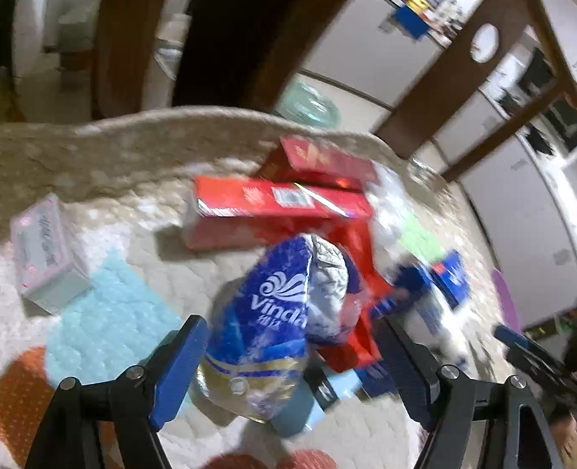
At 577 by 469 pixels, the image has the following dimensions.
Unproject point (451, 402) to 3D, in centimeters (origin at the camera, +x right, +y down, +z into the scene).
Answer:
(4.5, 4.6, 5.0)

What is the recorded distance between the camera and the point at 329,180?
0.18 meters

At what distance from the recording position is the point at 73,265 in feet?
0.38

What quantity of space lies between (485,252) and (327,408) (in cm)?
208.2

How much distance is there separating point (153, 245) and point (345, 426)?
17.3cm

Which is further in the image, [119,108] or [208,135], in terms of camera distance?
[208,135]

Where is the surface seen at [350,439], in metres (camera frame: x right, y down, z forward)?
(0.042, 0.139, 0.132)

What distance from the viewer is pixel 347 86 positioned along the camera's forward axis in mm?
1556

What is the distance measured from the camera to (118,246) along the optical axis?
0.13 m

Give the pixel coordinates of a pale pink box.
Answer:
[42, 255]

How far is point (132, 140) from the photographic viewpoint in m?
0.12

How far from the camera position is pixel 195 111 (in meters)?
0.13

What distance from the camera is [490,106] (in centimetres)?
149.7

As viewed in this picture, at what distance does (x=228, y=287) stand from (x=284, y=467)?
11.9 cm

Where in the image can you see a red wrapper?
(353, 246)

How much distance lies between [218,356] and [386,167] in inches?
10.24

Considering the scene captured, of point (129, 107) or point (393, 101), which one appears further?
point (393, 101)

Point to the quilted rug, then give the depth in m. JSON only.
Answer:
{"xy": [134, 221], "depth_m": 0.146}

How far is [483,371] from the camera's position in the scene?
23.4cm

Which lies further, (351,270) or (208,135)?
(208,135)
